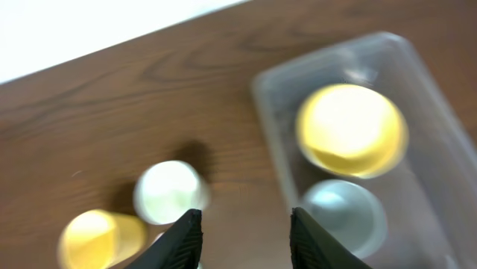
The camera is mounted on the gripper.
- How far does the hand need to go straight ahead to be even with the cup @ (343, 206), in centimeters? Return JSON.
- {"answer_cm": 18.3}
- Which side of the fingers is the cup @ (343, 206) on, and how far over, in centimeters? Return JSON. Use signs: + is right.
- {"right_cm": 14.3}
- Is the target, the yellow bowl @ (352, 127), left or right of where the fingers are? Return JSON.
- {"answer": "right"}
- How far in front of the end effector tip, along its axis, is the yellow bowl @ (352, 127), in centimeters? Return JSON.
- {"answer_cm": 23.5}
